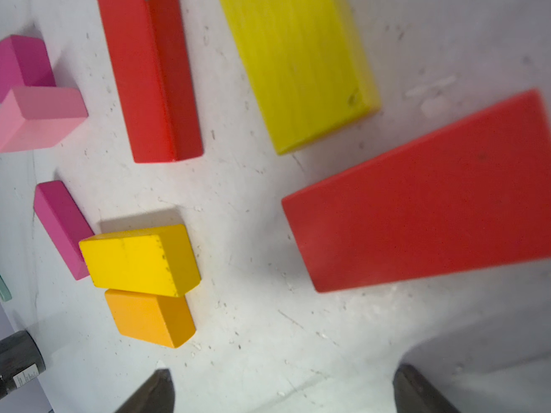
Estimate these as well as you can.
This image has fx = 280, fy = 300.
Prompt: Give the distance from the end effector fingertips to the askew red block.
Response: 74mm

